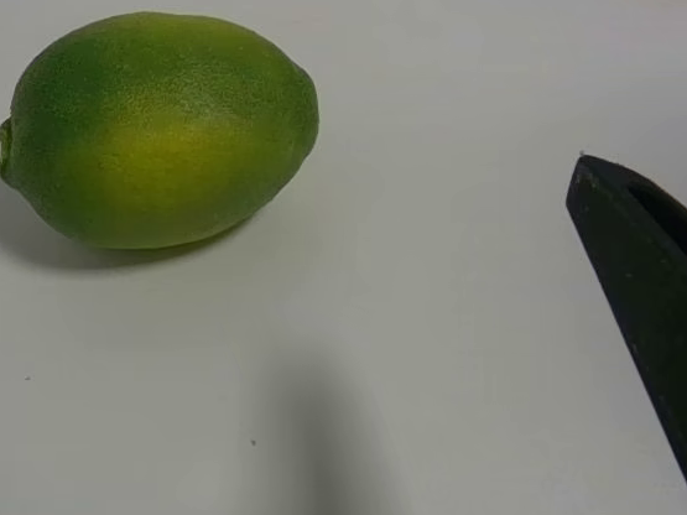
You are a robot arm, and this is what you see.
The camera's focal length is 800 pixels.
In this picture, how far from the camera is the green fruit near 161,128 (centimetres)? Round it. The depth is 18cm.
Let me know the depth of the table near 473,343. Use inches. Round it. It's 8in away.
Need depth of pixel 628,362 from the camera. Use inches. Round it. I'd estimate 8in.
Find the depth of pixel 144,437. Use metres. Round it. Roughly 0.19m from the viewpoint.
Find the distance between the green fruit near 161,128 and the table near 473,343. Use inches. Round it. The distance is about 4in.
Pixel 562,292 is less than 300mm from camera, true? yes
